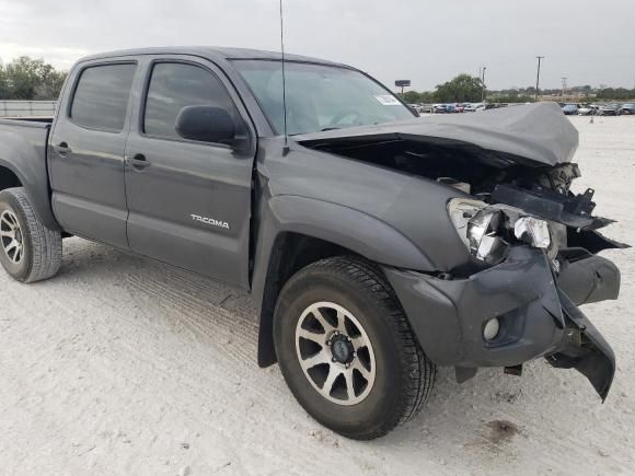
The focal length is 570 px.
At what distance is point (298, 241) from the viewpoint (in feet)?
9.46

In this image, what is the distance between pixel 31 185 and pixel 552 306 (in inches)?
158

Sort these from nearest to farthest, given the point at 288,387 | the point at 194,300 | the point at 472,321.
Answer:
the point at 472,321 < the point at 288,387 < the point at 194,300

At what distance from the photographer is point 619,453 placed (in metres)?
2.68

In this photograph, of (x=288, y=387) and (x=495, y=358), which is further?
(x=288, y=387)

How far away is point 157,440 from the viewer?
2.72m

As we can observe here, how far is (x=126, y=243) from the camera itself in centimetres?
390

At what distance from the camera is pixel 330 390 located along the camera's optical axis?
9.08 feet

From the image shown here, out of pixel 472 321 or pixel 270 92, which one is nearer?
pixel 472 321

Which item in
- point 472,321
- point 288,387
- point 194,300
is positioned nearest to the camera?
point 472,321

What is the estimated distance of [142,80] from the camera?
12.4 feet

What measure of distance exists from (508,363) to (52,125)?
12.7 ft

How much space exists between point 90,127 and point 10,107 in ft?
157

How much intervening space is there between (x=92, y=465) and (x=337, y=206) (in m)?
1.59

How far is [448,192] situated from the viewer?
2.44m

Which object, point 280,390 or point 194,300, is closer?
point 280,390

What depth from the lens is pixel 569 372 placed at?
11.3 feet

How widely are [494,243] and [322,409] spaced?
1.16 m

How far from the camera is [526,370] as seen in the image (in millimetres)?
3463

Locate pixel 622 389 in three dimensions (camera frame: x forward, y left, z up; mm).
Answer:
(3237, -1704, -845)

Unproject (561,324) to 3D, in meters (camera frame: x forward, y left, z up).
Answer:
(2.32, -0.98, -0.35)

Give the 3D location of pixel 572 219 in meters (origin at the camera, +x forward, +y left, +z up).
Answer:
(2.47, -1.09, 0.08)

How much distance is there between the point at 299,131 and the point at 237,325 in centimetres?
153
